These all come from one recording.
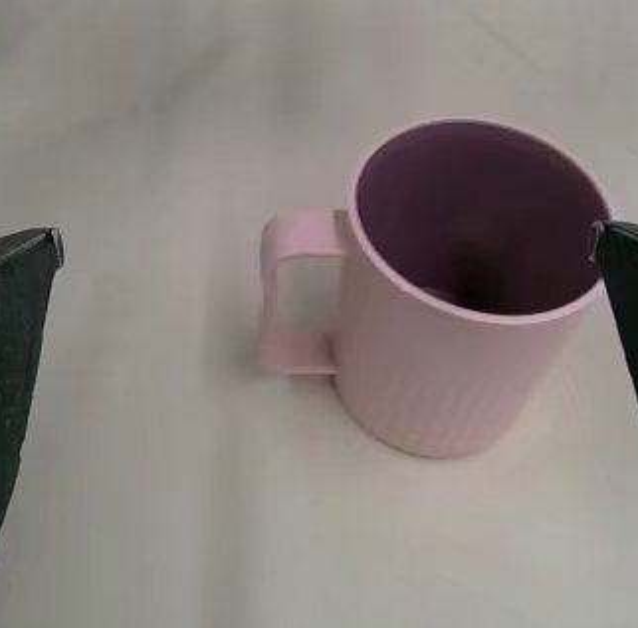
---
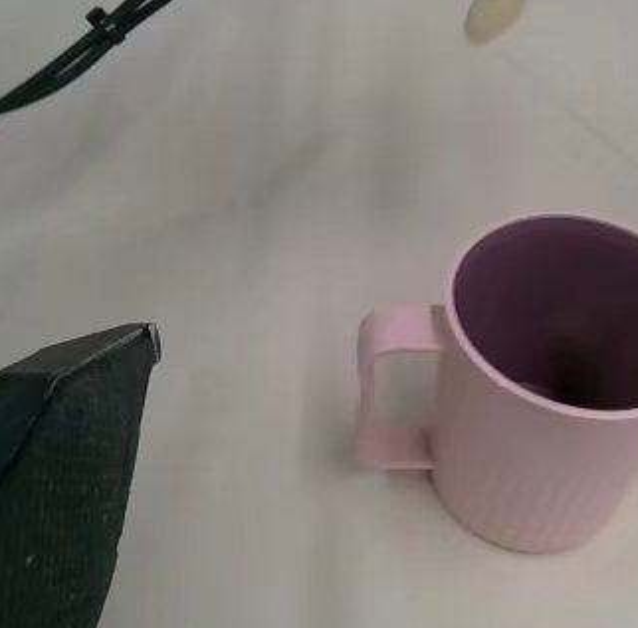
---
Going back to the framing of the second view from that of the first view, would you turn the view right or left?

Left

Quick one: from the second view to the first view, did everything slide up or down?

Up

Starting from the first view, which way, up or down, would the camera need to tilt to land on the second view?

Up

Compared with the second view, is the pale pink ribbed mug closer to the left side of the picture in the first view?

Yes

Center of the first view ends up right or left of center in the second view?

Right

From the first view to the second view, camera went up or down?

Up

